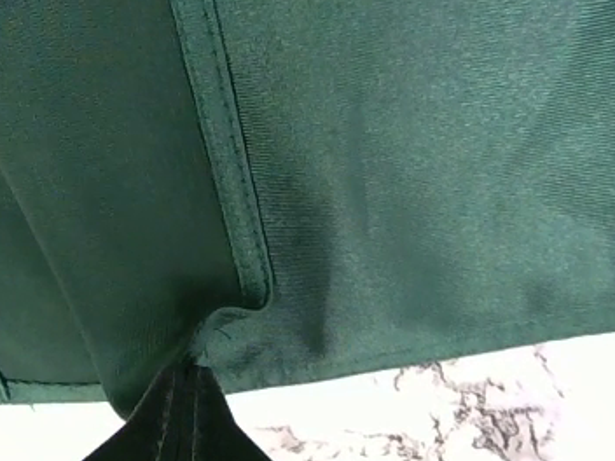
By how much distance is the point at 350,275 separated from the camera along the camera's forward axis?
0.158 m

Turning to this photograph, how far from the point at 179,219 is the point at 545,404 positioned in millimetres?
108

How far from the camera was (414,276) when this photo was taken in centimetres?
16.0

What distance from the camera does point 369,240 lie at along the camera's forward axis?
0.154 m

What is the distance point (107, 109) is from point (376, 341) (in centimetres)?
8.4

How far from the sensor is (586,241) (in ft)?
0.519

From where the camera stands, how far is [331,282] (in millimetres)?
158

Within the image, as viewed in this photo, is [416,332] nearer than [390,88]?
No

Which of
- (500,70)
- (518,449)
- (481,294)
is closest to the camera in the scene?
(500,70)

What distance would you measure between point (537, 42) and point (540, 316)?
6.6cm

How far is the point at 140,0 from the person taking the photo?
0.123 m

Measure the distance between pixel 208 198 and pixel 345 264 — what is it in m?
0.034

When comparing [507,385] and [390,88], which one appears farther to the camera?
[507,385]

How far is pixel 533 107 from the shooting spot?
0.460ft

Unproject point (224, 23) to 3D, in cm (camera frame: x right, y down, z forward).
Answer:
(-1.5, -3.7, 12.7)

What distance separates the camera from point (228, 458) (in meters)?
0.090

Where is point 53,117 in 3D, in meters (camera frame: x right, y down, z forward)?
(-0.051, -0.023, 0.133)

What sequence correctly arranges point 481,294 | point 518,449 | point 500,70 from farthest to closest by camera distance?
1. point 518,449
2. point 481,294
3. point 500,70

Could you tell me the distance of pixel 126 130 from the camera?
0.136 m

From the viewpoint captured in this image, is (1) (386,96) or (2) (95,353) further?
(2) (95,353)

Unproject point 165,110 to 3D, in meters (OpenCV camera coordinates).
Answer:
(-0.028, -0.023, 0.135)

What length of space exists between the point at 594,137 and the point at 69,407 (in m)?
0.144
